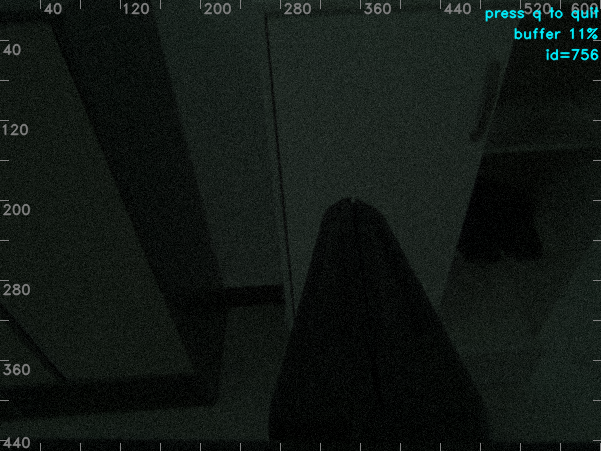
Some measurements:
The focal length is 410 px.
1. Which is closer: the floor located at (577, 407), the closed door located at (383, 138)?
closed door
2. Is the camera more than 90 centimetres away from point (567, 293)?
no
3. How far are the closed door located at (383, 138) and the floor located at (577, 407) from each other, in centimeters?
74.3
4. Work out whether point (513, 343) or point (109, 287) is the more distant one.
point (513, 343)
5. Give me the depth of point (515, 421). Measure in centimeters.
79.2
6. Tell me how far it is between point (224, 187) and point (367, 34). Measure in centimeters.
48.6
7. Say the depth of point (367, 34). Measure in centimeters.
36.8
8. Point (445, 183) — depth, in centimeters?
48.7
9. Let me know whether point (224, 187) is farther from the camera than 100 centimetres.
no
